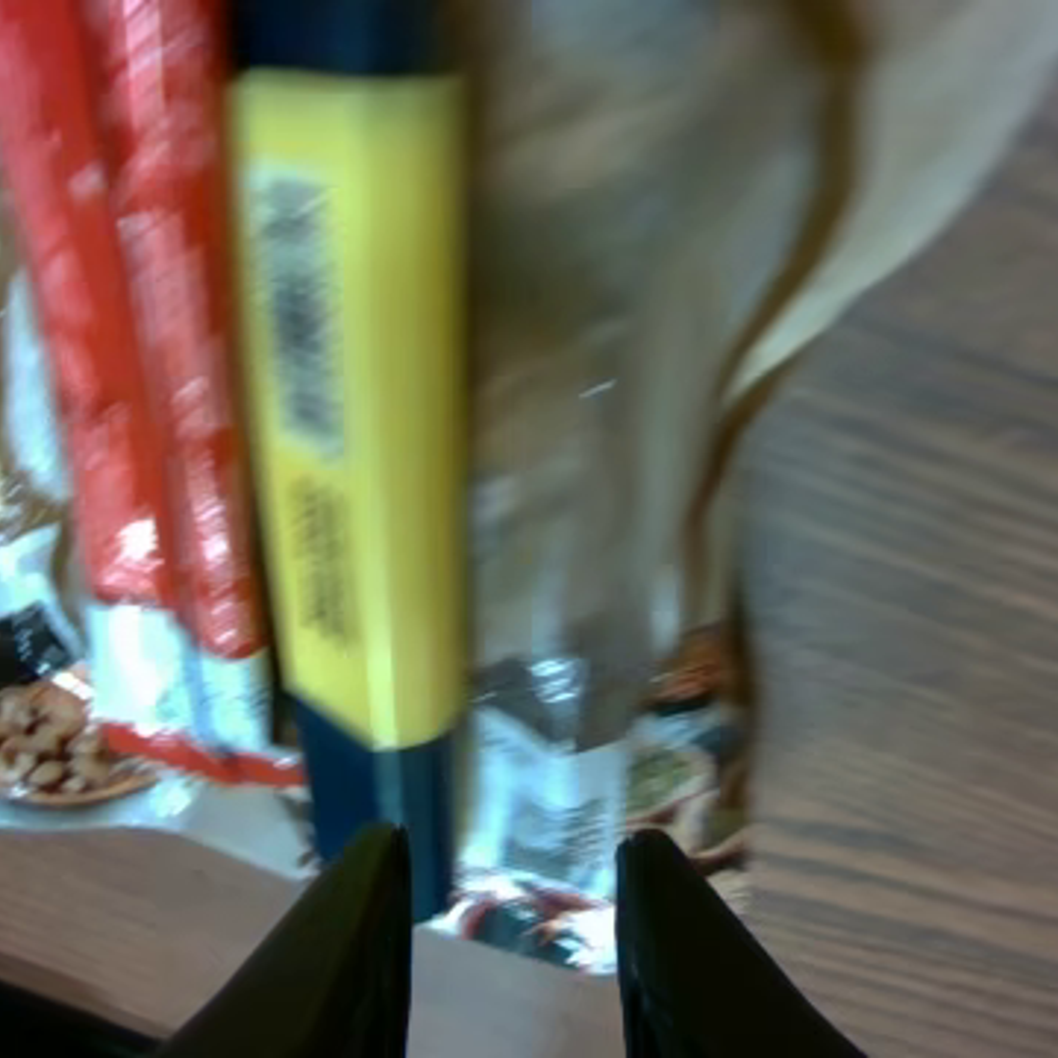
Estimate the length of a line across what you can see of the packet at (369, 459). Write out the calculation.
Real size ≈ 2.3 cm
Opposite edges: (254, 459), (465, 459)
Apparent size = 465 - 254 = 211 px
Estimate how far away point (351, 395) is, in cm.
9.1
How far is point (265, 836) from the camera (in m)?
0.157
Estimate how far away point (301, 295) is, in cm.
8.8
